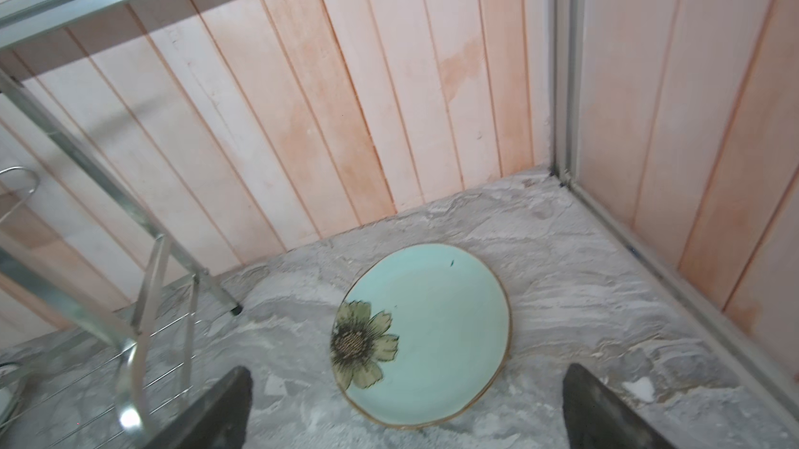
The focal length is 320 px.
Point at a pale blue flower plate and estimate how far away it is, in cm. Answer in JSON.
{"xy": [419, 342], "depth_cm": 35.6}
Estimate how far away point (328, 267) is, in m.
0.491
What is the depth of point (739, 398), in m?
0.249
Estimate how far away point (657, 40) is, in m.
0.294
